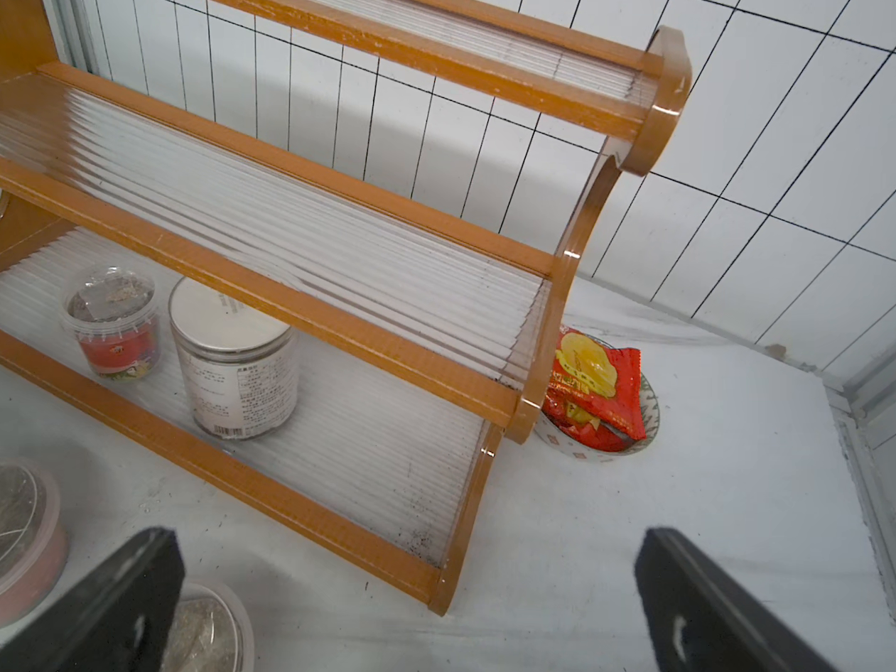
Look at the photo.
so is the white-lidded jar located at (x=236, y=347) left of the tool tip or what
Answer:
Yes.
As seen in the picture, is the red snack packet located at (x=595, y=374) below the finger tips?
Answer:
No.
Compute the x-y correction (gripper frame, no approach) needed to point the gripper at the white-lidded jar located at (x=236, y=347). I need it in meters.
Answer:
0.111 meters left / 0.080 meters down.
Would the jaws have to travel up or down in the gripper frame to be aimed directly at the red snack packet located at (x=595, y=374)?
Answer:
Down.
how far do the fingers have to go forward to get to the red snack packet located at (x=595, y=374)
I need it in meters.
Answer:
0.280 meters.
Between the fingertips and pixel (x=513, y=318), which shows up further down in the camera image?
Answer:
The fingertips.
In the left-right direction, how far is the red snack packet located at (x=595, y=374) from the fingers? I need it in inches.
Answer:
6.3 inches right.
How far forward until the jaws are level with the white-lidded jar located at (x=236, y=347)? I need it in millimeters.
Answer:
187 millimeters.
